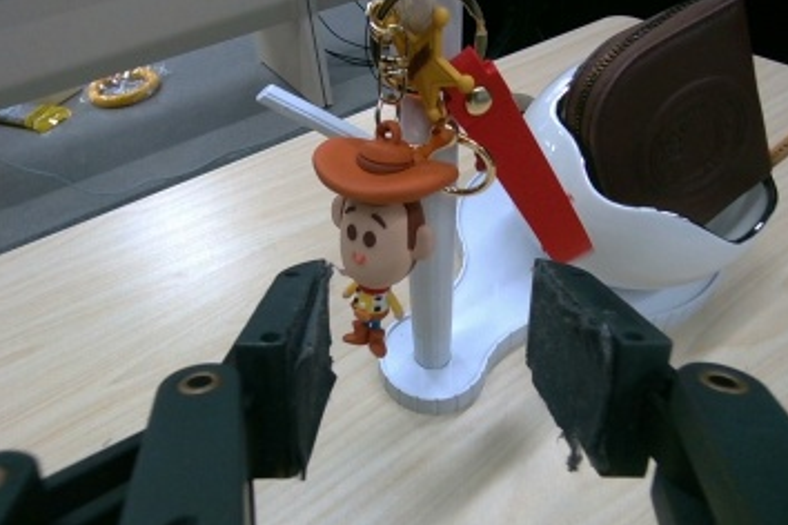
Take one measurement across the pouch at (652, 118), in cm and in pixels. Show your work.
Real span ≈ 8.8 cm
Edges: (571, 132), (758, 101)
Span in the image = √((758 - 571)² + (132 - 101)²) = 190 px
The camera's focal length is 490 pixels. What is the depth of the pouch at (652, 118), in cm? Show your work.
Depth = focal length × real span / span in the image = 490 × 8.8 / 190 = 22.7 cm
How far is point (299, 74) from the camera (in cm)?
176.7
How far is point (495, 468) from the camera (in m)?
0.228
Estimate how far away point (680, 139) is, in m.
0.223
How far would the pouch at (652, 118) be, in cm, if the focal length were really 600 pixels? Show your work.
Depth = focal length × real span / span in the image = 600 × 8.8 / 190 = 27.8 cm
